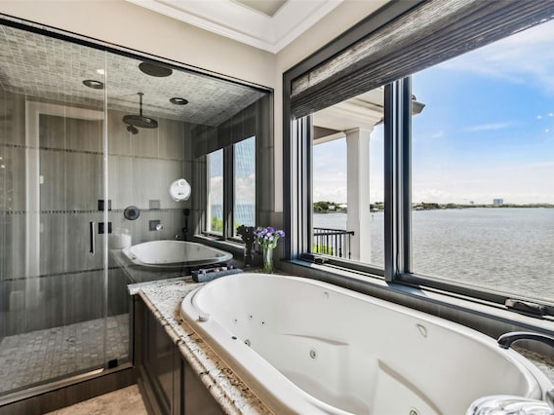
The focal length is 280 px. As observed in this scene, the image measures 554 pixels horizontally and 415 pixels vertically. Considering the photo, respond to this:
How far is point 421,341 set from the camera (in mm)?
1396

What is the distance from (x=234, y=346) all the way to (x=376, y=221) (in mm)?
1613

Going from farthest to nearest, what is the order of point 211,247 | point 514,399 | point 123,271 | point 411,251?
point 211,247, point 123,271, point 411,251, point 514,399

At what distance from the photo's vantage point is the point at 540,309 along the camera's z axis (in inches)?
49.1

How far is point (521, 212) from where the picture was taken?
1456 millimetres

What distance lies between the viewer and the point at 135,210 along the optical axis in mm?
2212

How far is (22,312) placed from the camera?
190 centimetres

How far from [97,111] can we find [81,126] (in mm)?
156

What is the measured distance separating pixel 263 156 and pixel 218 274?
1.25 metres

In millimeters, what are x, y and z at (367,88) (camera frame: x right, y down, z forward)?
(599, -797, 1913)

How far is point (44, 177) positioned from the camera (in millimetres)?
1949

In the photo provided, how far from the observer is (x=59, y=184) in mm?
2002

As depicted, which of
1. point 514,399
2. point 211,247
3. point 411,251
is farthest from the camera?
point 211,247

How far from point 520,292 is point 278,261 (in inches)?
68.8

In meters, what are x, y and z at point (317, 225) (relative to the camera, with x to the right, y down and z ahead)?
(0.43, 0.19, 3.04)

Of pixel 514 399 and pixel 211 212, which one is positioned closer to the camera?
pixel 514 399

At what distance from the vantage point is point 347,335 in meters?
1.73

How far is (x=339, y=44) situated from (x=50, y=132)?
216 cm

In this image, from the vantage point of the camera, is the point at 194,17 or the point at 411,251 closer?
the point at 411,251

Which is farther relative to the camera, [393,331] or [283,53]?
[283,53]

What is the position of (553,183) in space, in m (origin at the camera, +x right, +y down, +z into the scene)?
(1.25, -0.11, 1.33)

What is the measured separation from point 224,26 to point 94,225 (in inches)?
75.6

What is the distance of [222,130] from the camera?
8.87 feet
